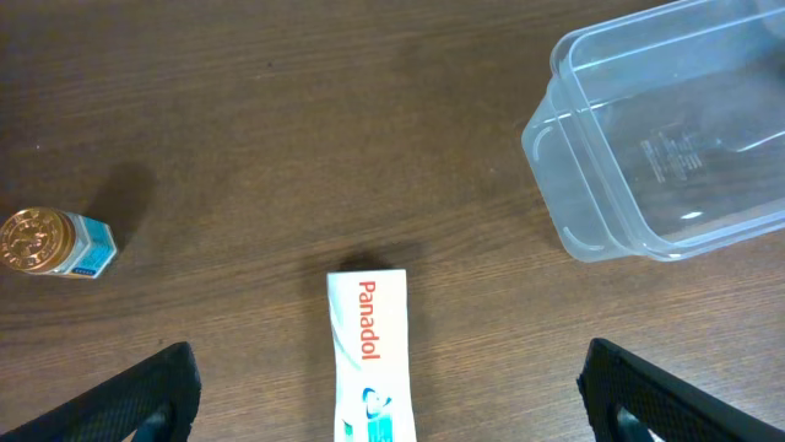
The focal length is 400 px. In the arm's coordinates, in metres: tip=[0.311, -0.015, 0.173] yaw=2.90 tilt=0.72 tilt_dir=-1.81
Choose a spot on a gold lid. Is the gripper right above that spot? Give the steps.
Gold lid: at (37, 232)
Spot straight below the gripper: (392, 342)
Error right in the picture ≈ -0.209 m
Error up in the picture ≈ 0.059 m
Picture right, in the arm's axes = (cos(yaw), sin(yaw)) = (cos(2.90), sin(2.90)) = (-0.971, 0.239)
Picture up, in the arm's axes = (-sin(yaw), cos(yaw)) = (-0.239, -0.971)
Move = error right · picture right + error up · picture up = -0.209 · (-0.971, 0.239) + 0.059 · (-0.239, -0.971) = (0.189, -0.107) m
New position = tip + move = (0.311, -0.015) + (0.189, -0.107) = (0.500, -0.122) m
Length of the move = √(0.189² + (-0.107)²) = 0.217 m
Lined up (within 0.02 m)? 0.217 ≥ 0.02, so no
